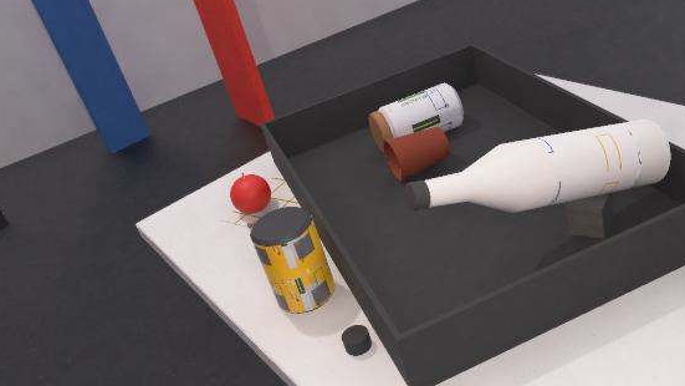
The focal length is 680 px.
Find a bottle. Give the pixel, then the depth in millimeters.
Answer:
(553, 169), 710 millimeters

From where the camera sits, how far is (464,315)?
0.641 m

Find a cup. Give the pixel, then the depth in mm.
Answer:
(415,152), 973 mm

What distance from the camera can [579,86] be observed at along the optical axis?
3.676ft

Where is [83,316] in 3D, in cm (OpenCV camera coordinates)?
(-86.3, 41.5, 232.6)

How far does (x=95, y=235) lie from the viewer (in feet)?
9.172

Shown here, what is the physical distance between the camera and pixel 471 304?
2.103 feet

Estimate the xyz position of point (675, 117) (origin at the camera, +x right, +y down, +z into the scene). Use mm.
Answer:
(480, -108, 963)

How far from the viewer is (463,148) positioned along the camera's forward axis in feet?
3.417

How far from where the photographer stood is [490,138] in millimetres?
1045

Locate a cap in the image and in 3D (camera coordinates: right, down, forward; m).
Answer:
(357,340), at (0.017, 0.157, 0.727)

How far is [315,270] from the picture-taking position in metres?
0.793

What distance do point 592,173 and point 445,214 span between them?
23.0cm

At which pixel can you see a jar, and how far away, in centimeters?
(418, 113), 105.0 centimeters

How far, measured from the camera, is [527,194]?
0.707 meters
